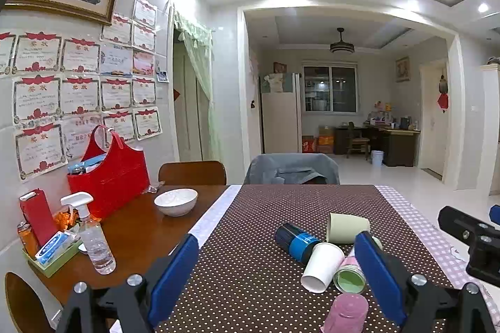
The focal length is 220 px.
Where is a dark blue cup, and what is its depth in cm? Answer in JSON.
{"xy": [296, 240], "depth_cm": 45.4}
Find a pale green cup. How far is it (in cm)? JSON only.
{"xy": [347, 228], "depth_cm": 49.0}
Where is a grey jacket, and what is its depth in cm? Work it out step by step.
Pixel: (291, 169)
Edge pixels: (247, 168), (338, 168)
Span in the image = 338 - 247 = 91 px
Real span: about 50.0 cm
Distance = focal length * real span / span in the image = 220 * 50.0 / 91 = 120.9 cm
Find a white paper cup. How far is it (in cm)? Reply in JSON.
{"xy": [323, 266], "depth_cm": 37.3}
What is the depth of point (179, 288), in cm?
8.1
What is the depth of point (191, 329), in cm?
28.1
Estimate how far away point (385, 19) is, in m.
1.993
